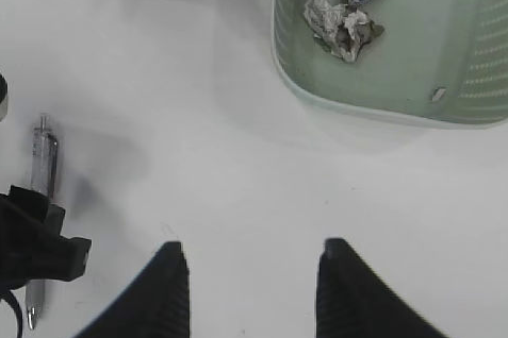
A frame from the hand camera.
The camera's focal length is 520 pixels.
Would the basket @ 470,16 remain out ahead of the end effector after it moves 10 centimetres forward? Write 1 for yes and 0 for no.
1

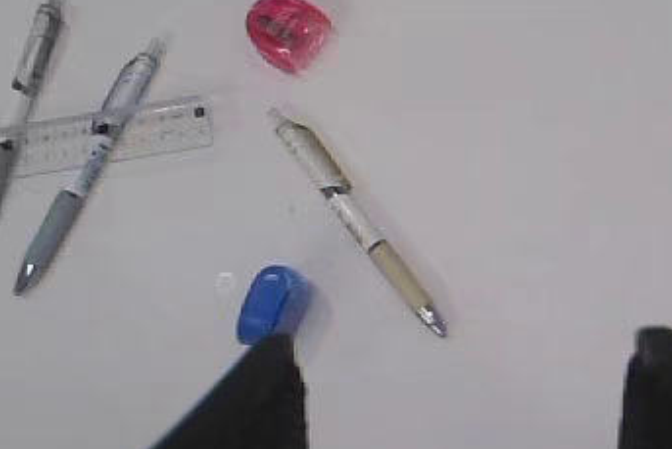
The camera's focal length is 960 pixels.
Would the blue sharpener @ 279,297 remain out ahead of the end effector after it moves 40 centimetres forward? Write 1 for yes and 0 for no.
0

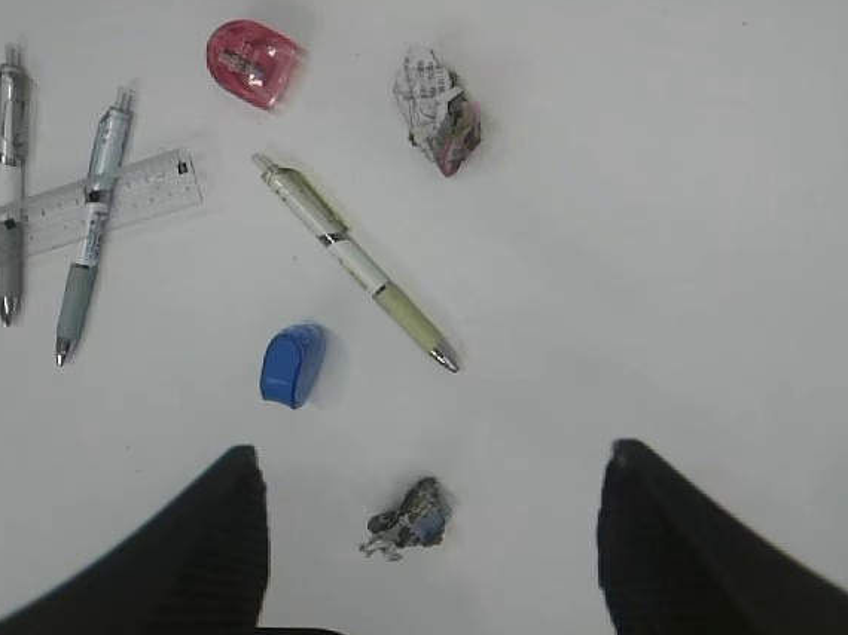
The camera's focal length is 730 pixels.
Would the pink sharpener @ 252,60 remain out ahead of the end effector after it moves 40 centimetres forward? Write 1 for yes and 0 for no.
0

